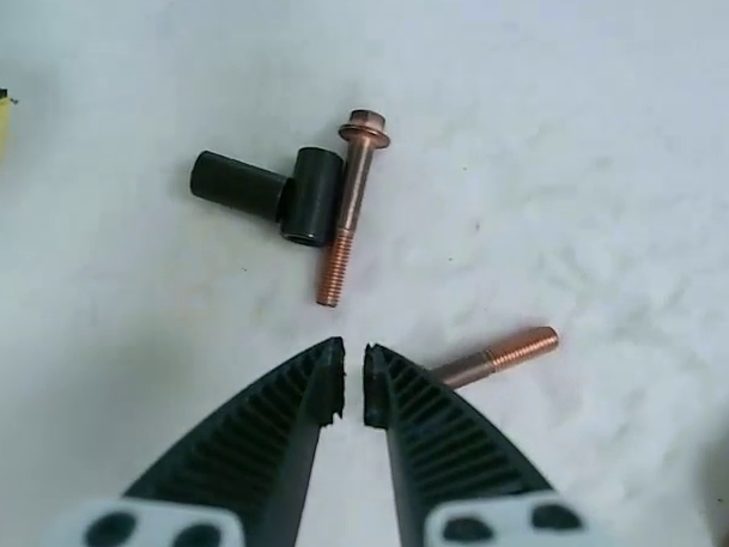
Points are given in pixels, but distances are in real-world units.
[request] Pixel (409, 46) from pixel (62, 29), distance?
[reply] 140 millimeters.
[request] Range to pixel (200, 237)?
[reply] 209 millimeters.
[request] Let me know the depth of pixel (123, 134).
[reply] 214 millimeters.
